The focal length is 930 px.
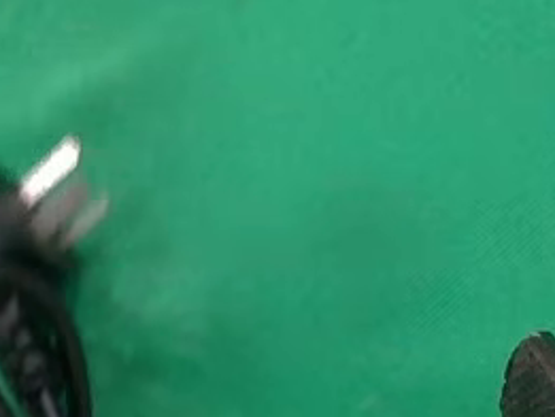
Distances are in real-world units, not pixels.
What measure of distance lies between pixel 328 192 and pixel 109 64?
70 millimetres

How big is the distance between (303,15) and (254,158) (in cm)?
4.2

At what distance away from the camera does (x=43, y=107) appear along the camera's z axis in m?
0.257

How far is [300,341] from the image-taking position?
24.5cm

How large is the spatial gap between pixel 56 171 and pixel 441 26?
111mm

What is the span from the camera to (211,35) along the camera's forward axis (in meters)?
0.263

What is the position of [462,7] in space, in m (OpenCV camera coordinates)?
(0.049, -0.054, 0.267)

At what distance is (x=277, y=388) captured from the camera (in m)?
0.242

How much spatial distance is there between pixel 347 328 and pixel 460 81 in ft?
0.241

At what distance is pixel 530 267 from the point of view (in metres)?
0.251

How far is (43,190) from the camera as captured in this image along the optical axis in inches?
9.40

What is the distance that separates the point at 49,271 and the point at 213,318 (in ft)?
0.150

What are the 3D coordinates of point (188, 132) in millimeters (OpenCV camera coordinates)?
(-25, -20, 256)

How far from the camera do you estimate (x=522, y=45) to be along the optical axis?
265mm

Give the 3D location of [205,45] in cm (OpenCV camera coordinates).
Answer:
(-2.1, -4.5, 26.2)

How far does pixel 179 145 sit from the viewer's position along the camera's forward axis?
0.255 m

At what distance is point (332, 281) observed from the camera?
24.8 centimetres

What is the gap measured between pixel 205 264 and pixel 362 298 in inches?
1.67
